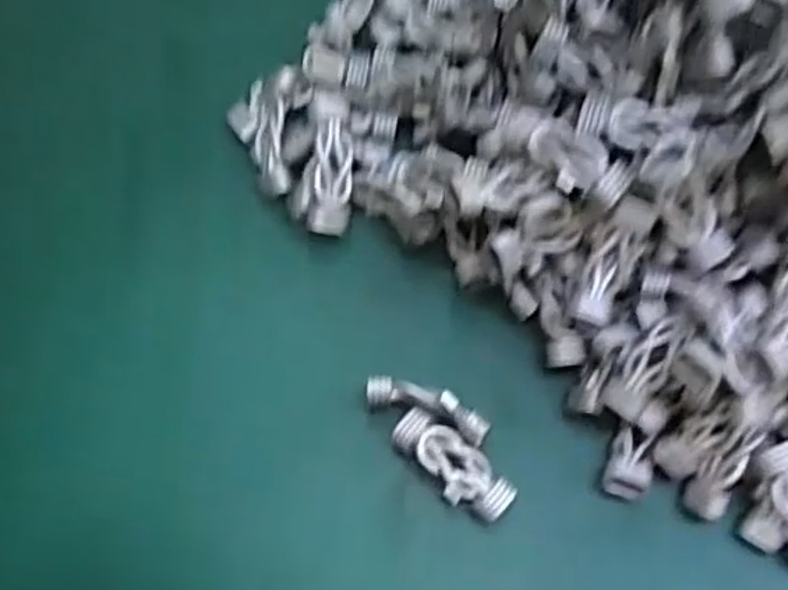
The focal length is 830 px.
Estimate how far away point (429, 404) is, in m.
0.28
